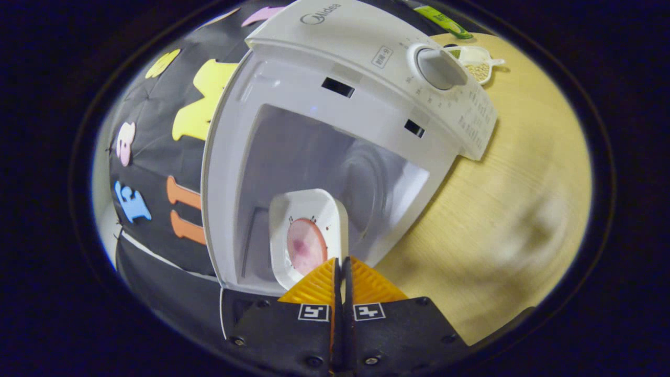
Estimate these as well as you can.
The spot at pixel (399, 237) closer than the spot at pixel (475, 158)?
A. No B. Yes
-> A.
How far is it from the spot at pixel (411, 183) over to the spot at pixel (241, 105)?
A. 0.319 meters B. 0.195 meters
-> B.
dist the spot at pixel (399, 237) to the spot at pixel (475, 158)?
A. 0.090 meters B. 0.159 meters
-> B.
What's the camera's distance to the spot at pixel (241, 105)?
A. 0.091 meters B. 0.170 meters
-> A.
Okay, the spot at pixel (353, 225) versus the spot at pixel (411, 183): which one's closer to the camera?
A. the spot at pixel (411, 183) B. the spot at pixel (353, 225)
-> A.
